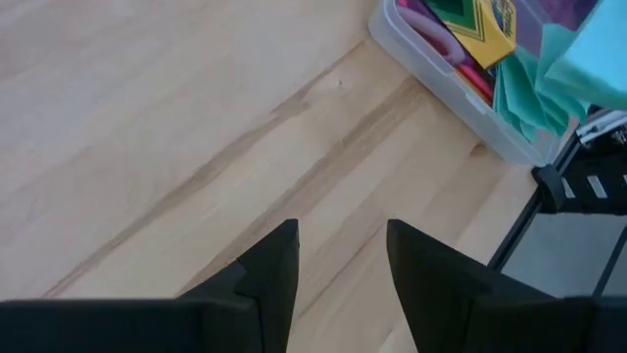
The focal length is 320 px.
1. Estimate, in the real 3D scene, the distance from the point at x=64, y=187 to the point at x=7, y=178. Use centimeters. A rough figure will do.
That's roughly 2 cm.
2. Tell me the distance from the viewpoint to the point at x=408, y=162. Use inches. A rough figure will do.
About 10 in.
